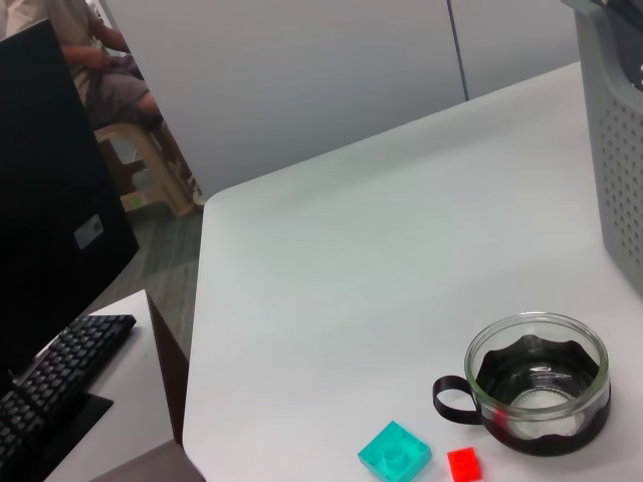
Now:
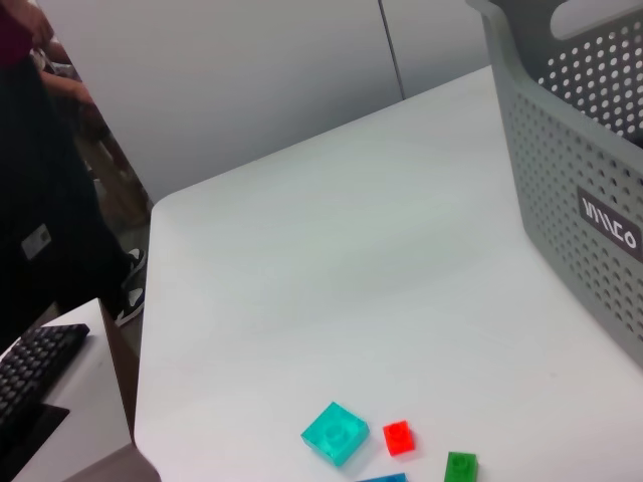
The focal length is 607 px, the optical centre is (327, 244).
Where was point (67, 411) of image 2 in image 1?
[111, 402]
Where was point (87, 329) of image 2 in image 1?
[134, 321]
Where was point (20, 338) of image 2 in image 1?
[68, 326]
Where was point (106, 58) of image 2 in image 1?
[166, 50]
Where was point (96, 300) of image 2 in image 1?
[144, 292]
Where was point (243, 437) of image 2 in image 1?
[295, 450]
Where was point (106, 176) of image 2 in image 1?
[155, 165]
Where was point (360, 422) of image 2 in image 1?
[422, 445]
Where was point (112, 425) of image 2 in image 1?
[155, 419]
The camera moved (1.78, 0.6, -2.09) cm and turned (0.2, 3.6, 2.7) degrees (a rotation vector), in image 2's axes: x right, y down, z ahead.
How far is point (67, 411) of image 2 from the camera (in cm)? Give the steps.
Match in image 1: (111, 402)
Lens distortion: small
Without the rotation = (111, 402) rotated by (-0.2, -3.6, -2.7) degrees = (75, 419)
Parallax in x = 75 - 67 = 8 px, too small to triangulate
Depth ~ 80.9 cm
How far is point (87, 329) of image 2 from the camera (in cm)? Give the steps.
Match in image 1: (134, 321)
Lens distortion: small
Without the rotation = (134, 321) rotated by (-0.2, -3.6, -2.7) degrees = (95, 335)
Parallax in x = 95 - 87 = 8 px, too small to triangulate
Depth ~ 92.5 cm
